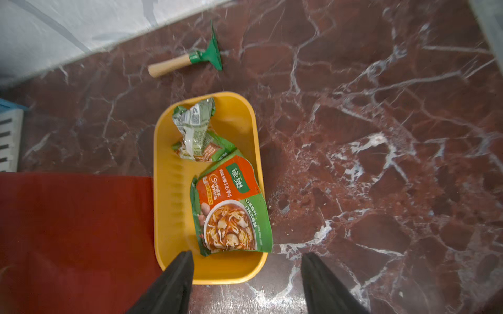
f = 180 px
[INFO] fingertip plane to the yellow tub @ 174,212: 15.6 cm.
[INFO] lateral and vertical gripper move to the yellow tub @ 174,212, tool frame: Left: 11.7 cm; down: 11.3 cm.
